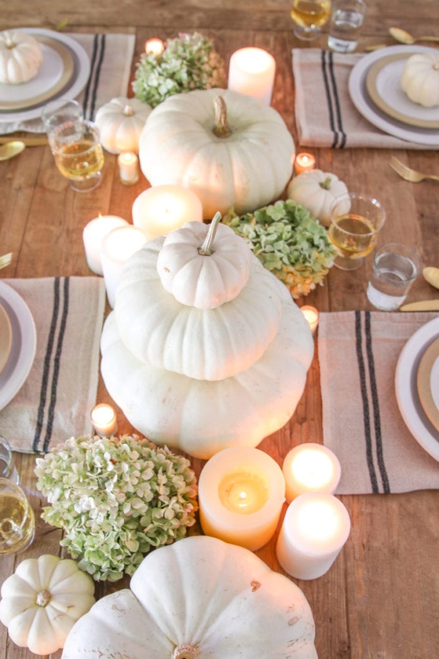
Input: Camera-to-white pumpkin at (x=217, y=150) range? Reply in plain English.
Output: Measured from the camera, the white pumpkin at (x=217, y=150) is 1.48 metres away.
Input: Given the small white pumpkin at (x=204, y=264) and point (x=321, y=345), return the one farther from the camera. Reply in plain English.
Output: Comparing the small white pumpkin at (x=204, y=264) with point (x=321, y=345), the object at greater depth is point (x=321, y=345).
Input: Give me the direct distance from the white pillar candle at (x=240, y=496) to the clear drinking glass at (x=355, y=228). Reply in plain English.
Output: The distance separating the white pillar candle at (x=240, y=496) and the clear drinking glass at (x=355, y=228) is roughly 0.54 metres.
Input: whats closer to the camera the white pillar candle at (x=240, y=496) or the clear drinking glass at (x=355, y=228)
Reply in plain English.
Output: Between the white pillar candle at (x=240, y=496) and the clear drinking glass at (x=355, y=228), the one closer to the camera is the white pillar candle.
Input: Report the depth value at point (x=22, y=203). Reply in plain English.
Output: Point (x=22, y=203) sits 1.61 metres from the camera.
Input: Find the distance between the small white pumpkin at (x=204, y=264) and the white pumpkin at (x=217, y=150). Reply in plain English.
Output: From the small white pumpkin at (x=204, y=264) to the white pumpkin at (x=217, y=150) it is 0.36 metres.
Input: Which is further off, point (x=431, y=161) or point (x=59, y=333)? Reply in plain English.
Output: Between point (x=431, y=161) and point (x=59, y=333), the greater distance from the camera belongs to point (x=431, y=161).
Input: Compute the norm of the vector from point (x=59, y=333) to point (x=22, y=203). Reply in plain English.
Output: The Euclidean distance from point (x=59, y=333) to point (x=22, y=203) measures 0.30 metres.
